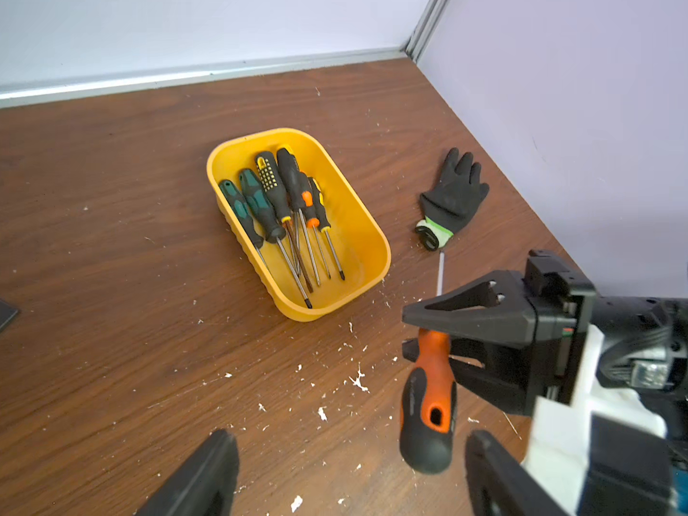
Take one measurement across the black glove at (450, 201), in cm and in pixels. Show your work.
Real span ≈ 8.9 cm
Opposite edges: (432, 189), (473, 216)
Apparent span = √((473 − 432)² + (216 − 189)²) = 49 px
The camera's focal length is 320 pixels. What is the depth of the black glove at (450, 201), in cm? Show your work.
Distance = focal length × real span ÷ apparent span = 320 × 8.9 ÷ 49 = 58.1 cm
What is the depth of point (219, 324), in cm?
37.8
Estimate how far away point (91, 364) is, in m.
0.322
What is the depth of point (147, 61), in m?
0.501
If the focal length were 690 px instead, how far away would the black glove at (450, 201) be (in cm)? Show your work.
Distance = focal length × real span ÷ apparent span = 690 × 8.9 ÷ 49 = 125.3 cm
